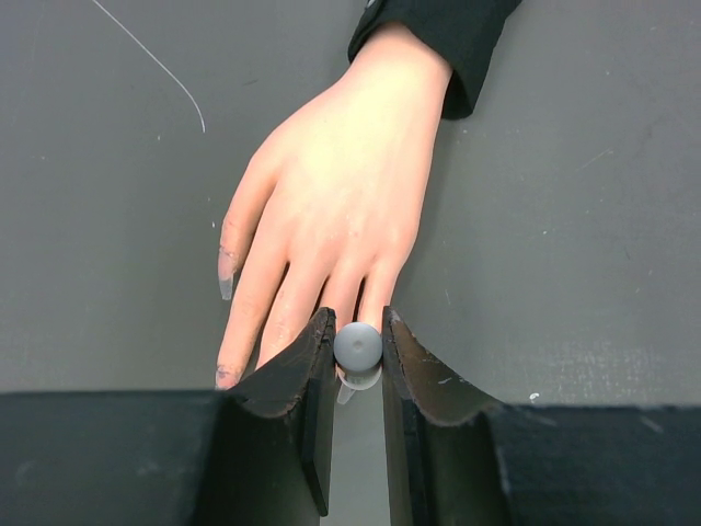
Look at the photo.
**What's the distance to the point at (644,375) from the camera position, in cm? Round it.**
19 centimeters

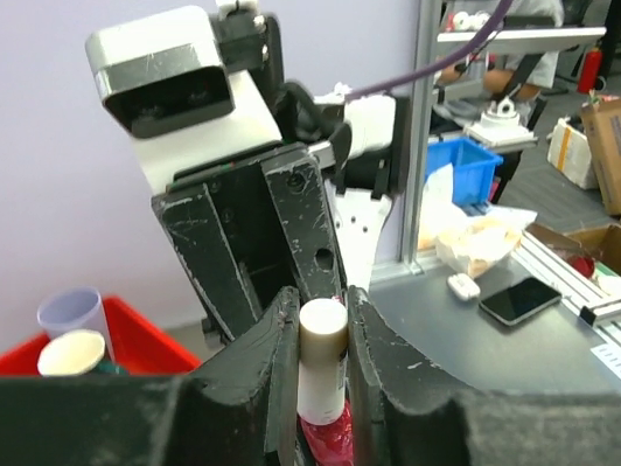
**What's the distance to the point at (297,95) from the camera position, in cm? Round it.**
29 centimeters

